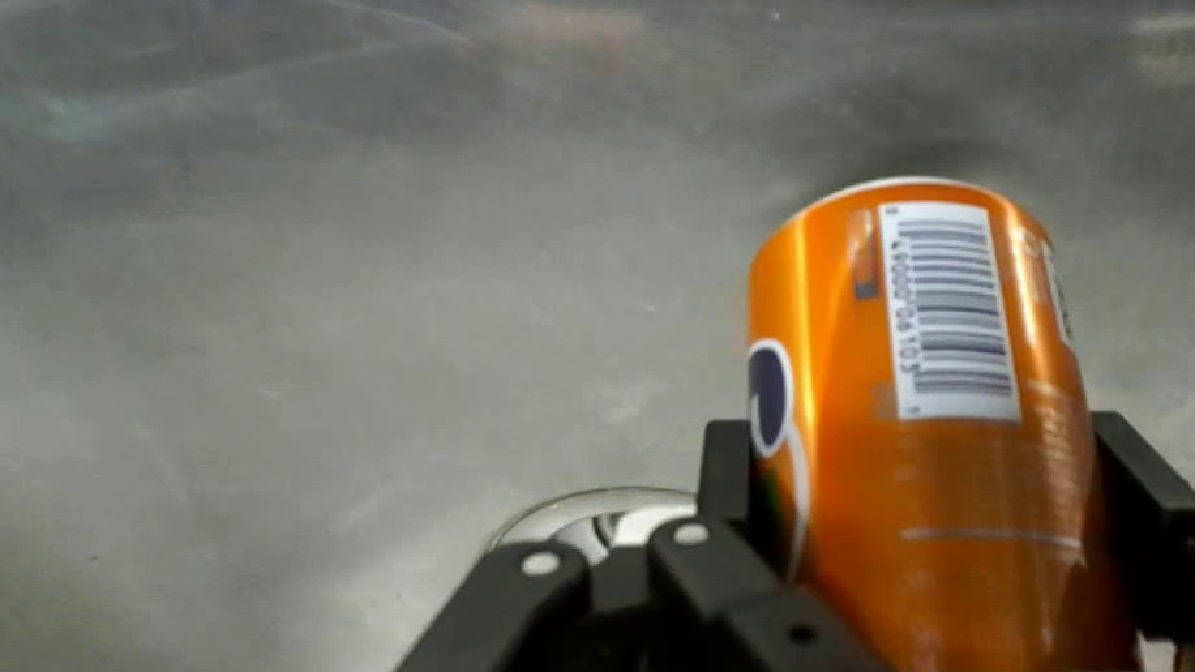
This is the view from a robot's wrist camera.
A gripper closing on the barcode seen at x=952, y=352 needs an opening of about 0.018 m.
